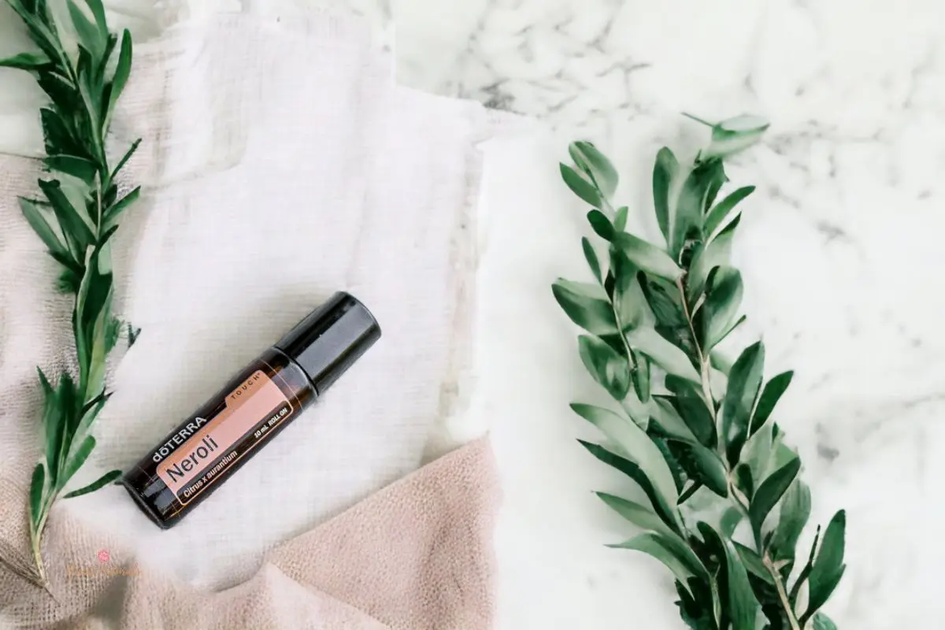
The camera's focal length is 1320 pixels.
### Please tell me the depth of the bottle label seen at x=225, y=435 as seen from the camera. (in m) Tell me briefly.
The camera is 0.380 m from the bottle label seen at x=225, y=435.

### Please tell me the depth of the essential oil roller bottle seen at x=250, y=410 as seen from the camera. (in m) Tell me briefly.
The camera is 0.381 m from the essential oil roller bottle seen at x=250, y=410.

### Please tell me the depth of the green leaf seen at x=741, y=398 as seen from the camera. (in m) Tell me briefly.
The camera is 0.391 m from the green leaf seen at x=741, y=398.

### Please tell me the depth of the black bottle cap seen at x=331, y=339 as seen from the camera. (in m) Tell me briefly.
The camera is 0.384 m from the black bottle cap seen at x=331, y=339.

